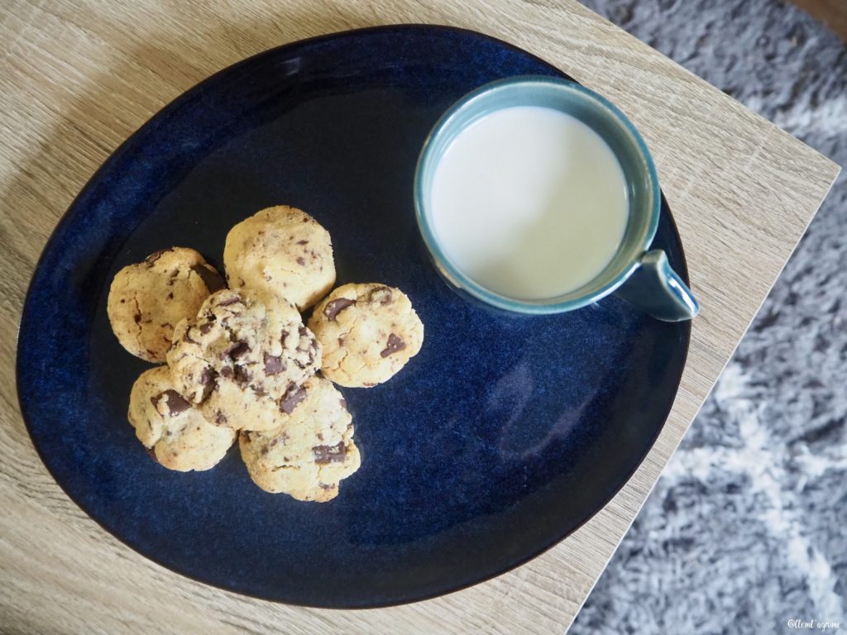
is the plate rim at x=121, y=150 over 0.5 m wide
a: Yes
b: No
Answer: b
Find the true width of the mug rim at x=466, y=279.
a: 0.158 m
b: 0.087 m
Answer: b
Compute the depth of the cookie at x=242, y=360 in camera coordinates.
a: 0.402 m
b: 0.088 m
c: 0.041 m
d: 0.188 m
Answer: a
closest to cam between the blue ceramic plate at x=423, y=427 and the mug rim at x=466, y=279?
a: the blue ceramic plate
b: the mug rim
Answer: b
